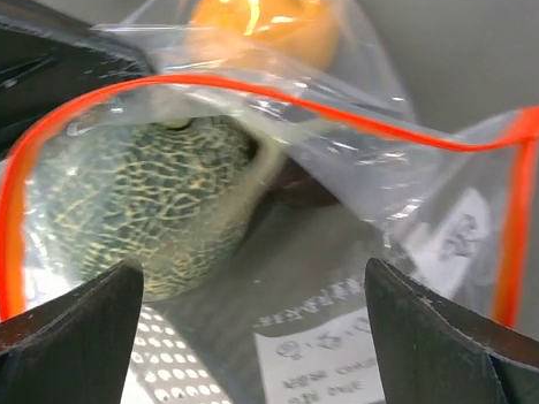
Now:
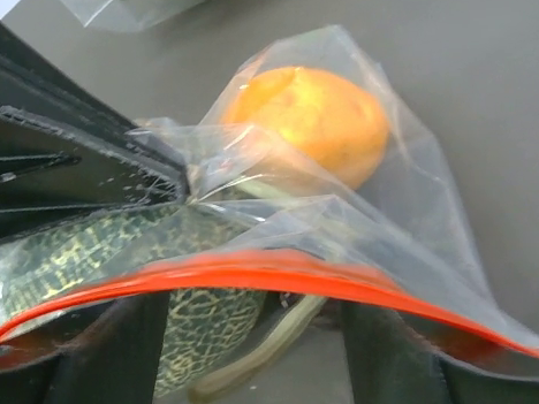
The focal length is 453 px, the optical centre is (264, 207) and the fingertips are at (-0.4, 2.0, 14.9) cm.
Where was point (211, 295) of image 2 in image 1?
[192, 196]
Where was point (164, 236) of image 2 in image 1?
[140, 152]
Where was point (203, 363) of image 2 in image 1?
[202, 257]
